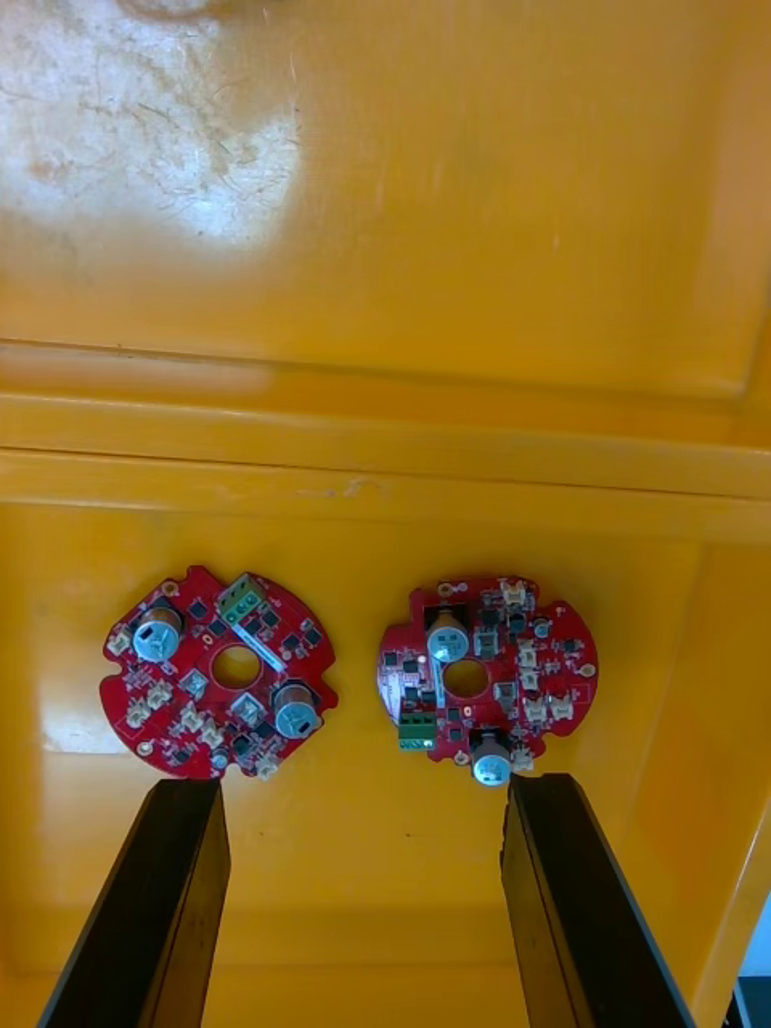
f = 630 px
Question: If the circuit board at pixel x=167, y=697 were slid straight up to the top edge of the photo, would it still be in the left half? Answer in JSON.
Answer: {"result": "yes"}

Question: If the camera panned left, would the circuit board at pixel x=167, y=697's distance from the centre of the view grow? Answer in JSON.
Answer: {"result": "no"}

